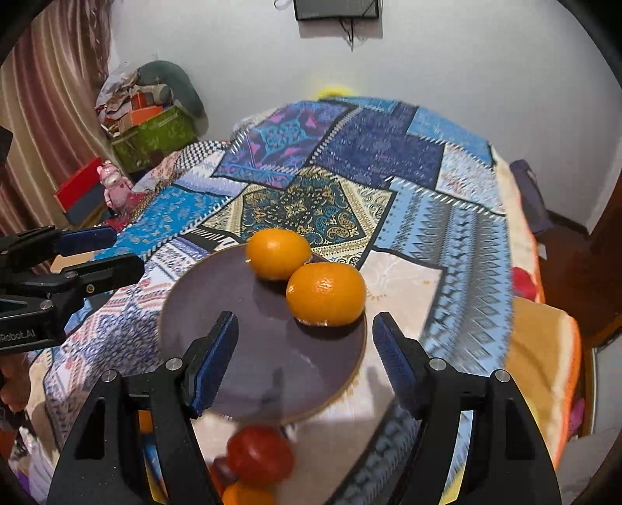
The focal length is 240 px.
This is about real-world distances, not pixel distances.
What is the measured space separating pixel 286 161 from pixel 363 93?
97.6 centimetres

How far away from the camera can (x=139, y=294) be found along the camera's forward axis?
0.814 ft

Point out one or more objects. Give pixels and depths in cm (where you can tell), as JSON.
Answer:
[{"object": "red fruit", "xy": [259, 455], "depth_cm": 11.6}, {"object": "dark brown-purple plate", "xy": [218, 311]}]

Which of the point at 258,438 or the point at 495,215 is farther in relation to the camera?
the point at 495,215

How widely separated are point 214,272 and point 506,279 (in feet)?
1.055

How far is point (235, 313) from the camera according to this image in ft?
0.749

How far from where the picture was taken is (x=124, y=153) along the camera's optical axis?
3.740ft

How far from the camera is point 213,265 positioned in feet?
0.831

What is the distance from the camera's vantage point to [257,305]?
9.21 inches

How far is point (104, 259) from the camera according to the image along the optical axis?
9.7 cm

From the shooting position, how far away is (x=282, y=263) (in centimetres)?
22.0

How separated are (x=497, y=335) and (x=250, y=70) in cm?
152.1

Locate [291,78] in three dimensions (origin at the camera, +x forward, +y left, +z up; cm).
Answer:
(104.1, 6.6, 97.7)

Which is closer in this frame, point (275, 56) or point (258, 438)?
point (258, 438)

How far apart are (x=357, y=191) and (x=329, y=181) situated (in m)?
0.043

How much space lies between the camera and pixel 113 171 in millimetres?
686

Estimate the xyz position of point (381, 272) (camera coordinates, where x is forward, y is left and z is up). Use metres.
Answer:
(0.253, -0.085, -0.016)

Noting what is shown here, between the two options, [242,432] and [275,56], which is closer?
[242,432]
